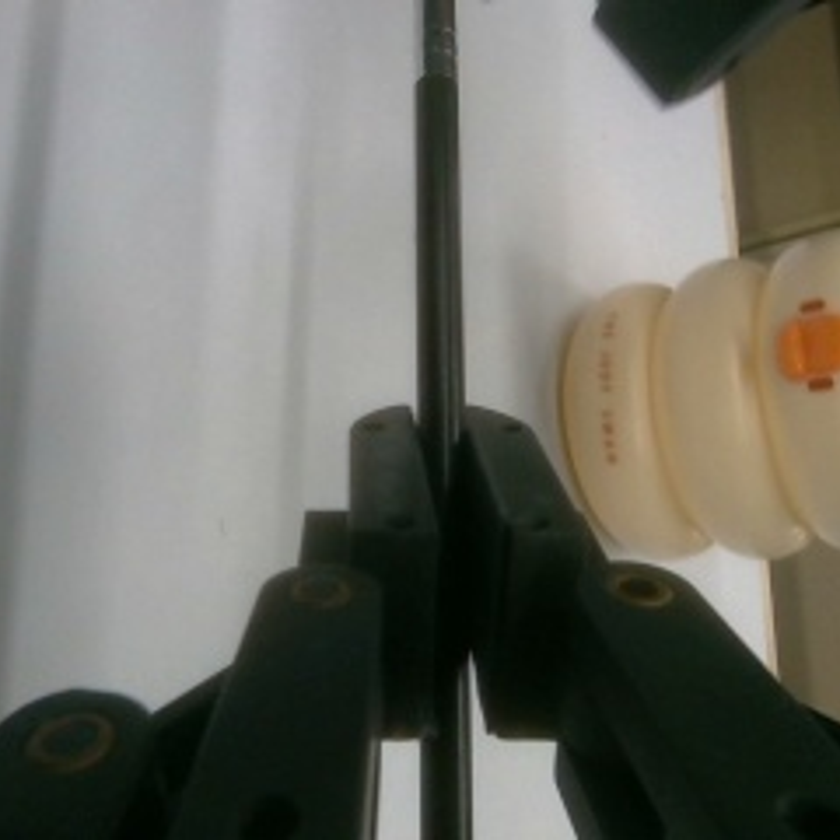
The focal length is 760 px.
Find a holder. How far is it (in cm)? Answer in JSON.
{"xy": [757, 400], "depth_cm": 21.5}
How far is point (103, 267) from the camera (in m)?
0.140
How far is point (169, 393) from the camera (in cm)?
14.8
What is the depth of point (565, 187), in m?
0.283
